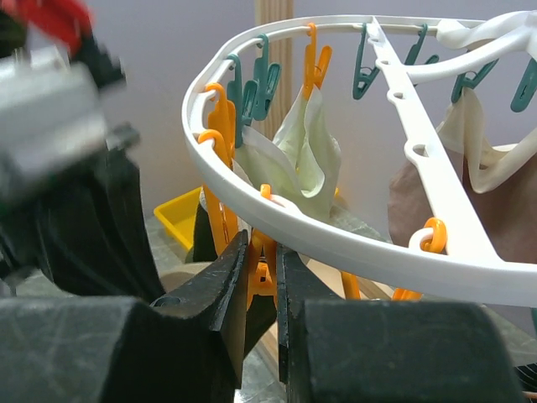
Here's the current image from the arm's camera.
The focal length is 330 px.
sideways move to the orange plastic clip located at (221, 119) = 3 cm left
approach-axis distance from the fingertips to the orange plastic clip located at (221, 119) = 9 cm
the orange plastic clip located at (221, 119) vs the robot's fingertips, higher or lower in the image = higher
